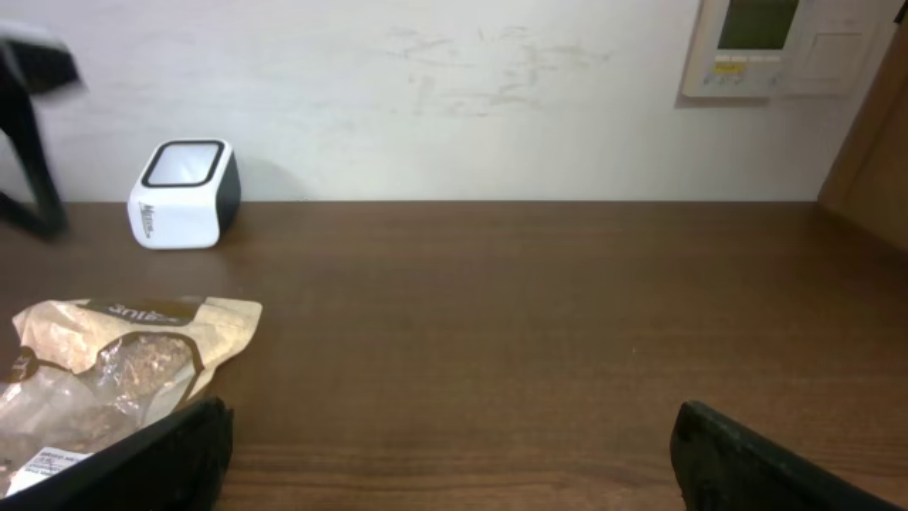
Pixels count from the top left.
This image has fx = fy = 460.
Prompt: Before grasping the bag at pixel (115, 371), should you move the gripper right?
Response: no

Prompt: Forward gap along the tool axis between gripper tips and the bag at pixel (115, 371) in cm?
Response: The bag at pixel (115, 371): 16.2 centimeters.

